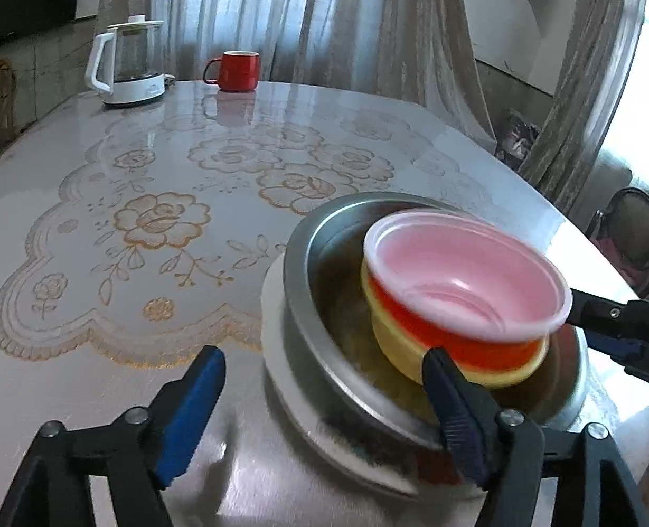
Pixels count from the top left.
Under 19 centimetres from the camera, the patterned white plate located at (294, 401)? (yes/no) yes
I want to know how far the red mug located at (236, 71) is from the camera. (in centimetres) 57.2 centimetres
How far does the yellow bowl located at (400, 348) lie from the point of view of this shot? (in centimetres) 13.1 centimetres
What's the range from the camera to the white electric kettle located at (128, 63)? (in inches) 16.8 inches
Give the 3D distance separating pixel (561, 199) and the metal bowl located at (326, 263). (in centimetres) 250.4 centimetres
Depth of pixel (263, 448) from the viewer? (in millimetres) 142 millimetres
